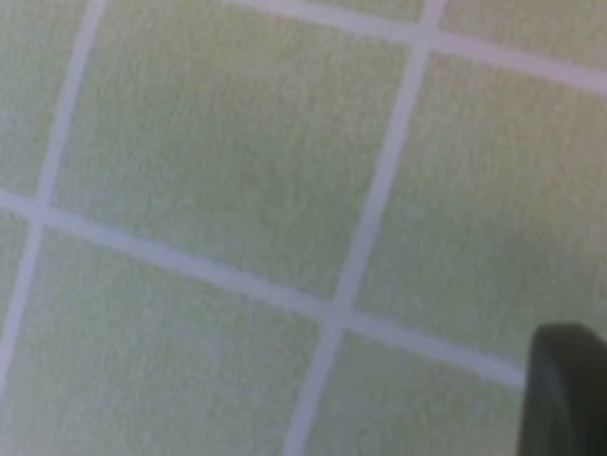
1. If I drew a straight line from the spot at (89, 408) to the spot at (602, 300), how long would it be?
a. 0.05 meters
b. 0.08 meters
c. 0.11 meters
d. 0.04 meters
b
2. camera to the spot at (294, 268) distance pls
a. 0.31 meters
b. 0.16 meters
b
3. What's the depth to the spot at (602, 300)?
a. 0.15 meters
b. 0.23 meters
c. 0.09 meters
a
